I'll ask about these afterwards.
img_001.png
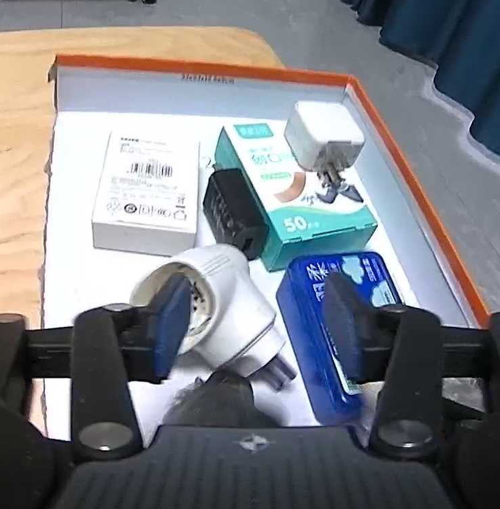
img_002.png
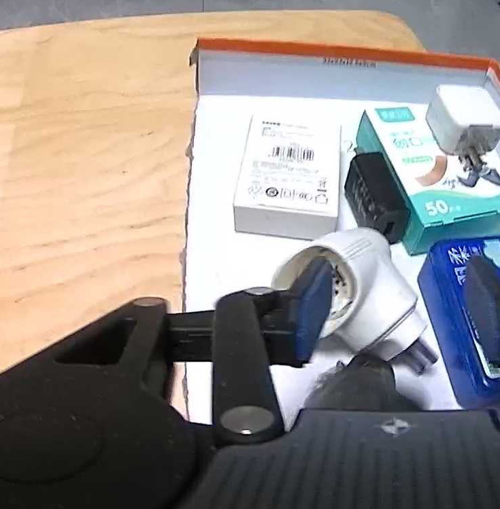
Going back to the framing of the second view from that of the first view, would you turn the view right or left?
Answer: left
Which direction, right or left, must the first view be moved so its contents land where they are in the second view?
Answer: right
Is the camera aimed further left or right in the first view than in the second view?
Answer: right
